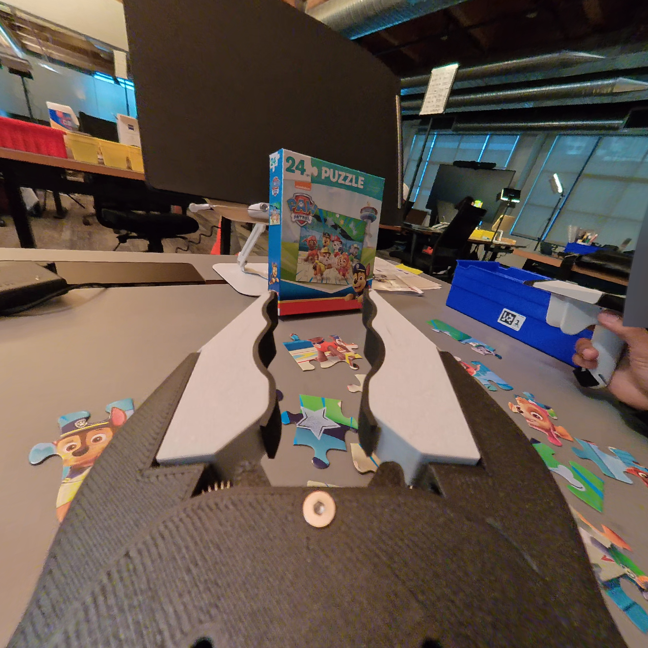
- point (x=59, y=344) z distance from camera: 0.26 m
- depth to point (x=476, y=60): 4.12 m
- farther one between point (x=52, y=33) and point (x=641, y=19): point (x=52, y=33)
